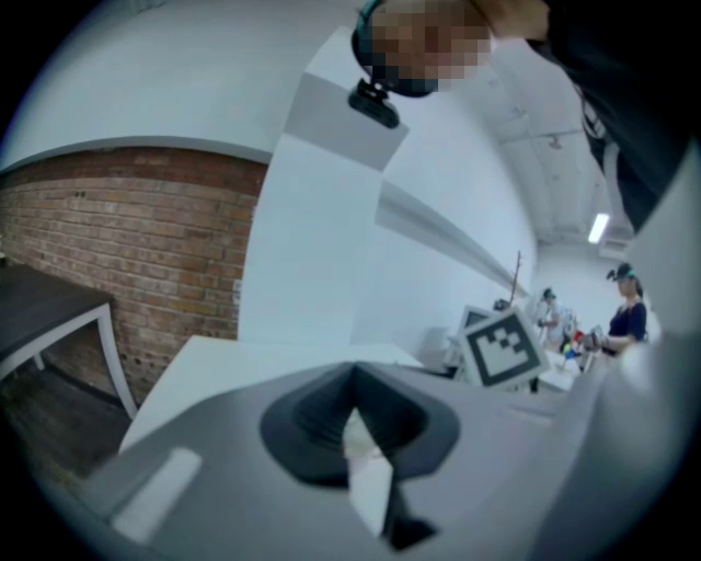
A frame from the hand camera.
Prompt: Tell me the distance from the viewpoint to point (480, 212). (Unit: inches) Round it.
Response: Somewhere near 41 in.

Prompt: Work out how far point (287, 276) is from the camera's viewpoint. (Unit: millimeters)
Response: The camera is 505 mm from point (287, 276).

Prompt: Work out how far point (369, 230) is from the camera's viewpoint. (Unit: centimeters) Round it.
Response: Approximately 61 cm.

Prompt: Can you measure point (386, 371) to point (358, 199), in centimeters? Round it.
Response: It's about 59 cm.

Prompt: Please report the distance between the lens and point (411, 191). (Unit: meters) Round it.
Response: Roughly 0.70 m.

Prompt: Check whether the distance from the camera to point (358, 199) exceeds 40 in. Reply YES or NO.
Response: NO

